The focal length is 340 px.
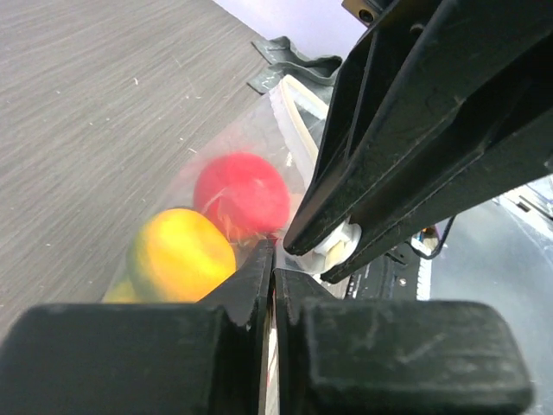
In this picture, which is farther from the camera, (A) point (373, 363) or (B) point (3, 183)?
(B) point (3, 183)

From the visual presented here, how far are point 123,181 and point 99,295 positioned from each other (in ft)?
0.432

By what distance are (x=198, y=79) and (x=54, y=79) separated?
199mm

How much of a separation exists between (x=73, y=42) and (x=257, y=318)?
53.8cm

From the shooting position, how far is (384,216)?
0.332 feet

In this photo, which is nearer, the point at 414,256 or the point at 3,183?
the point at 3,183

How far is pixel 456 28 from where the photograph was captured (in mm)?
67

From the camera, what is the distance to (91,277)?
314 millimetres

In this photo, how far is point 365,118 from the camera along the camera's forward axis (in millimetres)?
105

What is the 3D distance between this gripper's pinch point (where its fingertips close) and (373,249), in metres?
0.054

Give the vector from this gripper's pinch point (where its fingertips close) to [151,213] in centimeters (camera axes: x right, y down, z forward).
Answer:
(-13.8, -1.2, 22.8)

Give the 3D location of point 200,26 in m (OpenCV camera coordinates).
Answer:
(-0.140, -0.337, 0.621)

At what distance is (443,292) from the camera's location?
522 mm

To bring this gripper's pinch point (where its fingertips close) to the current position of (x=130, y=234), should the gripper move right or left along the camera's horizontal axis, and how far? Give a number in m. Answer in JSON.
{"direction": "left", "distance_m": 0.151}

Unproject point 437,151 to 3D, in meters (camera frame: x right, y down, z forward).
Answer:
(0.044, -0.016, 0.093)

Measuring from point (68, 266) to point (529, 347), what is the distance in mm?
662

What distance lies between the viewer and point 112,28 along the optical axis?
1.675ft

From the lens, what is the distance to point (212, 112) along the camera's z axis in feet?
1.668

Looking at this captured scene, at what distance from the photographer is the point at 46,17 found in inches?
18.20

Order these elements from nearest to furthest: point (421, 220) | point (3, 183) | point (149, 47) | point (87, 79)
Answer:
point (421, 220)
point (3, 183)
point (87, 79)
point (149, 47)

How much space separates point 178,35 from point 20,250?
17.16 inches

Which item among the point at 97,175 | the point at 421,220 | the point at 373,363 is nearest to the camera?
the point at 373,363

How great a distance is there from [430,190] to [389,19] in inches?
2.11

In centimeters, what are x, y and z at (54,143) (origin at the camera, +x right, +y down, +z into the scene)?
(-24.5, -7.1, 36.9)

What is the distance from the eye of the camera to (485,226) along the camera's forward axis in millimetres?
686

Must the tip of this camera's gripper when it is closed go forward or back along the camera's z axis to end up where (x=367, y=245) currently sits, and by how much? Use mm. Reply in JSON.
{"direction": "back", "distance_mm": 44}

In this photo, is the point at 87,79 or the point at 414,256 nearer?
the point at 87,79
